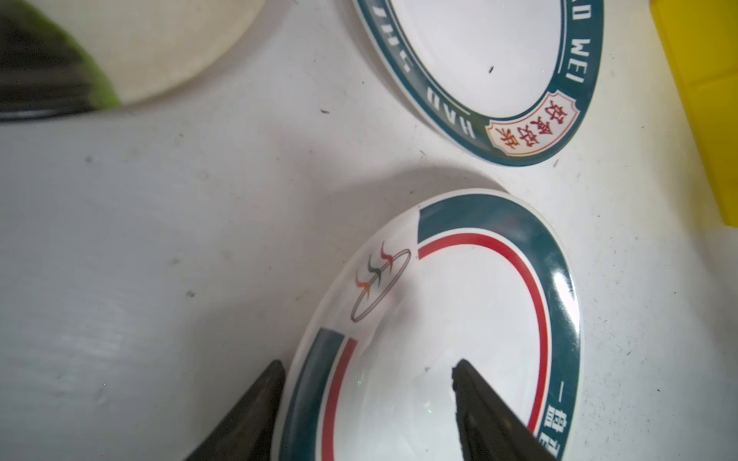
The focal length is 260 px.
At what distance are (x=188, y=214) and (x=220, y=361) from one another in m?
0.05

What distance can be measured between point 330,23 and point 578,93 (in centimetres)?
15.4

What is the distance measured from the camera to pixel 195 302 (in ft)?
0.28

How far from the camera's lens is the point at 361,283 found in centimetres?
9.5

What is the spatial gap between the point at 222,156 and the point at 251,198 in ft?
0.05

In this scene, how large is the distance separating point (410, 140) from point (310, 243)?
62 millimetres

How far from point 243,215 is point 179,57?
0.04 metres

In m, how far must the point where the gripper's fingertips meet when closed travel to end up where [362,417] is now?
0.02

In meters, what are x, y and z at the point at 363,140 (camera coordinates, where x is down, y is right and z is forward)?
(-0.033, -0.002, 0.107)

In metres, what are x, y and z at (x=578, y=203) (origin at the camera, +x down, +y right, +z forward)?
(-0.015, 0.150, 0.184)

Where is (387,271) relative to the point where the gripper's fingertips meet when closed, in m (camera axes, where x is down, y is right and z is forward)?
(-0.034, 0.008, 0.006)

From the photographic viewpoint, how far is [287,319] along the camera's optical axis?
0.10 m

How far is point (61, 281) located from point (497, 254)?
0.16 metres

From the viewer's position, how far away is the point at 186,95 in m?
0.08

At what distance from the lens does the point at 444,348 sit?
12.0cm

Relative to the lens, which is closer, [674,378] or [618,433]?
[618,433]

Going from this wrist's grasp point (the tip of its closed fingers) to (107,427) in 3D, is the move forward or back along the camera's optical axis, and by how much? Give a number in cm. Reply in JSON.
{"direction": "back", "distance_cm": 1.9}

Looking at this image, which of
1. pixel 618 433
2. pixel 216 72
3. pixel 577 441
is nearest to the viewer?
pixel 216 72

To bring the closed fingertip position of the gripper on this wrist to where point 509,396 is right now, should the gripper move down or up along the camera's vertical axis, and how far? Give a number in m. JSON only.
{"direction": "down", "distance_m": 0.037}

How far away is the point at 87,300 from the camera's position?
73mm

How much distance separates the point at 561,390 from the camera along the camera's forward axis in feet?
0.51

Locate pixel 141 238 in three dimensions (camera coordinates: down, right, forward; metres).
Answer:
(0.004, -0.067, 0.077)

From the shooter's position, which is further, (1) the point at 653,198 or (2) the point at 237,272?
(1) the point at 653,198

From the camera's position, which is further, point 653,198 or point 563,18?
point 653,198

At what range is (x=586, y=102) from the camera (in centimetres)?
15.6

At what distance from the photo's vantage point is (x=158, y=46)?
0.235 ft

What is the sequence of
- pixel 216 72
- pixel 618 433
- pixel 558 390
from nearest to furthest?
pixel 216 72
pixel 558 390
pixel 618 433
